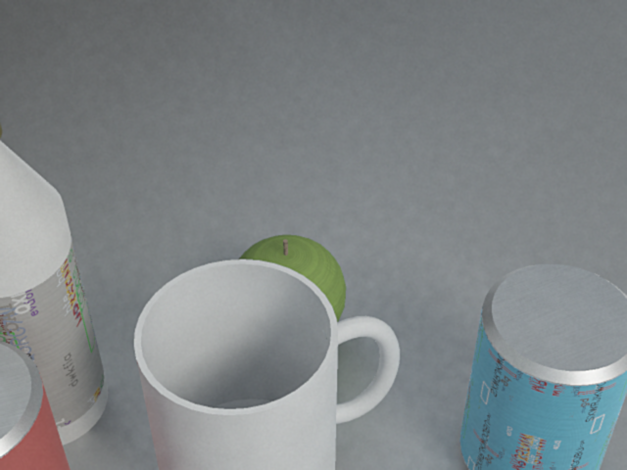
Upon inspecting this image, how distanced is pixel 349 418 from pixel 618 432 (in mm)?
151

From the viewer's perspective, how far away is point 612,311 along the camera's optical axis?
1.485 feet

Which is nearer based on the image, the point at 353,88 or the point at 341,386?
the point at 341,386

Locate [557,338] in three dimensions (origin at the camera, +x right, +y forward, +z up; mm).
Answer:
(110, 441, -47)

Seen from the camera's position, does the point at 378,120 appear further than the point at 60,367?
Yes

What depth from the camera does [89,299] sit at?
1.996ft

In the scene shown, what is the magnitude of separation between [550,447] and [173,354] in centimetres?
18.8

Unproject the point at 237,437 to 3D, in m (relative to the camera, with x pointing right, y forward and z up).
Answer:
(-0.033, 0.421, -0.087)

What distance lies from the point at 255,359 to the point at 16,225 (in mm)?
153

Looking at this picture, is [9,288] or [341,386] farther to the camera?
[341,386]

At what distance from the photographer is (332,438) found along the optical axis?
478 mm

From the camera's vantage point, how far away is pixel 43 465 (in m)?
0.432

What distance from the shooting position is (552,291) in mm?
462

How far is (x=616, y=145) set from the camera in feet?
2.352

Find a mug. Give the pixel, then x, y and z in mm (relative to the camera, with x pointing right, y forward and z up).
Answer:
[247, 362], at (-36, 526, -69)

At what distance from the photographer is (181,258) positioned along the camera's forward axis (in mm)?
634

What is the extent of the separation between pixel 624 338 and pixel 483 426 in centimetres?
8.4

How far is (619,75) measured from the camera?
781 mm
